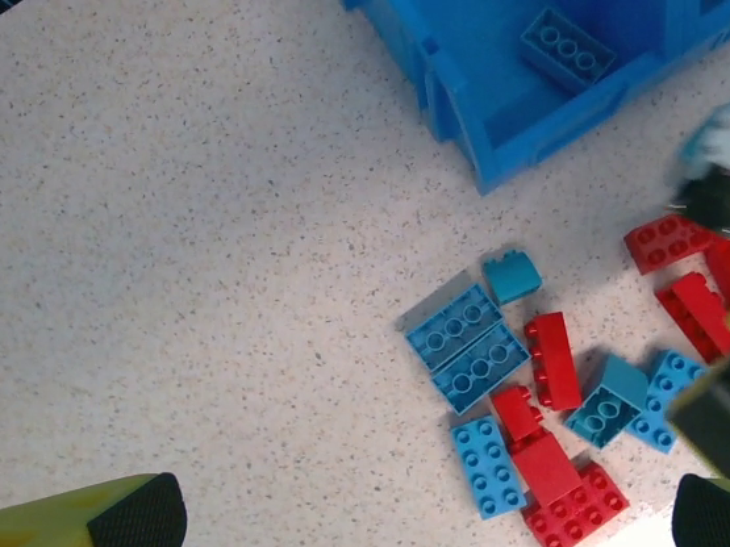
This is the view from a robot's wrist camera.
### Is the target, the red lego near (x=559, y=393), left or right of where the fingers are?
right

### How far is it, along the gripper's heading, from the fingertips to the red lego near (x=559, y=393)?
20.8 centimetres

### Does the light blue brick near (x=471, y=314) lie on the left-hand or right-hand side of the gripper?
right

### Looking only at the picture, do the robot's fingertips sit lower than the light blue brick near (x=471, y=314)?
yes

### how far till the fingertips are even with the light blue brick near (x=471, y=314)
25.1 centimetres

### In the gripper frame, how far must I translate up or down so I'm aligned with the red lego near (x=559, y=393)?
down: 12.4 centimetres

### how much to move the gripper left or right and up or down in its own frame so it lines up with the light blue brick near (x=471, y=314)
right: 2.9 centimetres and down: 9.0 centimetres

